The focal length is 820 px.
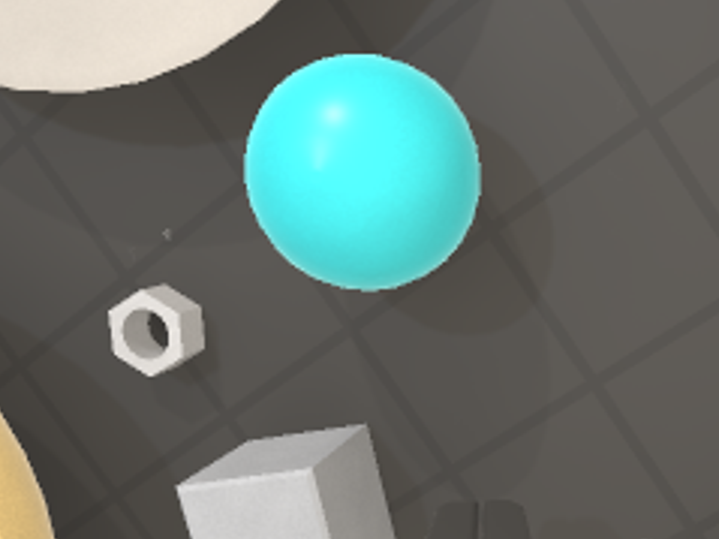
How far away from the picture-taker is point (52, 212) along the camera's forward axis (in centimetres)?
19.7

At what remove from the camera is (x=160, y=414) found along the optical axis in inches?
7.67

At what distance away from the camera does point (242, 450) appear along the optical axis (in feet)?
0.586

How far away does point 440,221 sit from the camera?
13.3 cm

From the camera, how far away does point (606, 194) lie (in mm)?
151

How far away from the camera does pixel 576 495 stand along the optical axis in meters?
0.160

